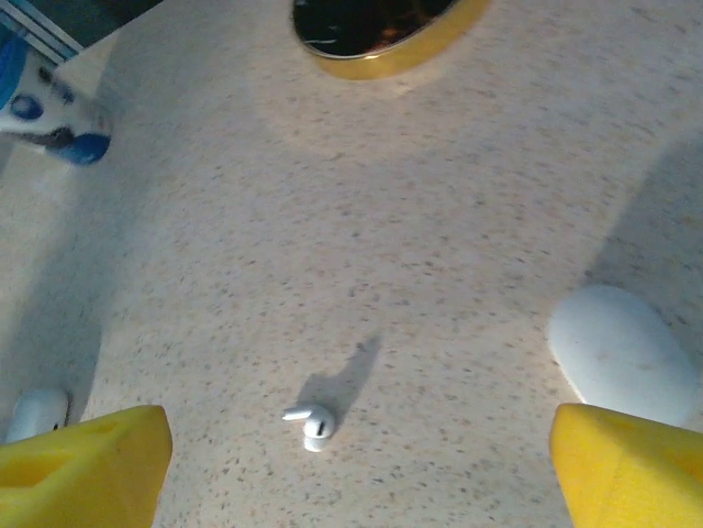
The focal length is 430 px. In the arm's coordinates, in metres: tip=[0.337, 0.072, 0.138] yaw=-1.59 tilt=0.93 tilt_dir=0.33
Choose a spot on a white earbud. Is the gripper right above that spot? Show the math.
White earbud: pixel (319, 429)
Spot straight below the gripper: (473, 436)
Gap right in the image ≈ -0.075 m
Gap up in the image ≈ 0.005 m
Image right, in the arm's axes = (cos(yaw), sin(yaw)) = (cos(-1.59), sin(-1.59)) = (-0.019, -1.000)
Image up, in the arm's axes = (-sin(yaw), cos(yaw)) = (1.000, -0.019)
Move = gap right × image right + gap up × image up = -0.075 × (-0.019, -1.000) + 0.005 × (1.000, -0.019) = (0.006, 0.075) m
Goal = tip + move = (0.337, 0.072) + (0.006, 0.075) = (0.343, 0.147) m
Length of the move = √(0.006² + 0.075²) = 0.075 m
Lined up (within 0.02 m)? 0.075 ≥ 0.02, so no
